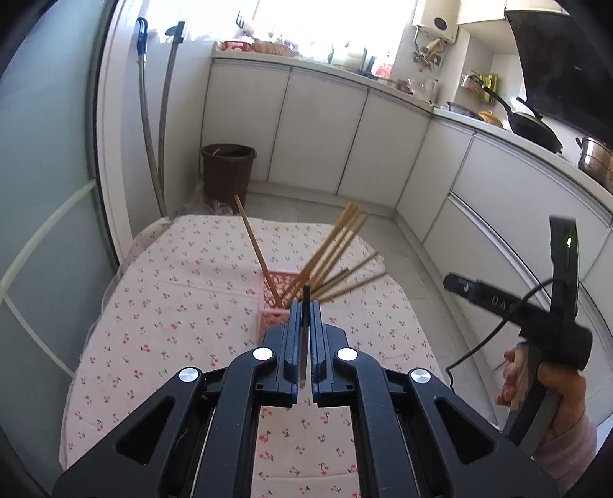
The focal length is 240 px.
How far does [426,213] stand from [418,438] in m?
1.234

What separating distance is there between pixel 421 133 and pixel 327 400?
4.633 ft

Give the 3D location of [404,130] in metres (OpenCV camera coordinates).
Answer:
(0.539, -0.658, 1.099)

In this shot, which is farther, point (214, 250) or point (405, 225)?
point (405, 225)

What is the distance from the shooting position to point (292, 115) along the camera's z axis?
1038 millimetres

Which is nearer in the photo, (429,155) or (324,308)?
(324,308)

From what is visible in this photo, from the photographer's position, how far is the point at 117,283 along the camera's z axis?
341 mm

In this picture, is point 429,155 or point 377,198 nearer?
point 429,155

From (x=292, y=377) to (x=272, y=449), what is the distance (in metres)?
0.251

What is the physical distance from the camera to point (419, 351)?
0.388 m

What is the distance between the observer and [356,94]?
38.50 inches

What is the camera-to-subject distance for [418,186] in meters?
1.178

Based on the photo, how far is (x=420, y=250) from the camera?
1163 millimetres

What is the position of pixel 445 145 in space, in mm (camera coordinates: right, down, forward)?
(693, -522, 945)

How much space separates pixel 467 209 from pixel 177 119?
1238 mm

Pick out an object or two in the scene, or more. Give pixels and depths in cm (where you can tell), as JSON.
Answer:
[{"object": "pink lattice utensil holder", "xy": [280, 285], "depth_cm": 34.7}, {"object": "cherry-print tablecloth", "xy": [172, 307], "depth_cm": 34.5}, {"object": "dark chopstick", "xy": [305, 337]}]

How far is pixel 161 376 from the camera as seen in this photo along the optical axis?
0.247 meters

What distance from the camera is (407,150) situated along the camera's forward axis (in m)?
1.172
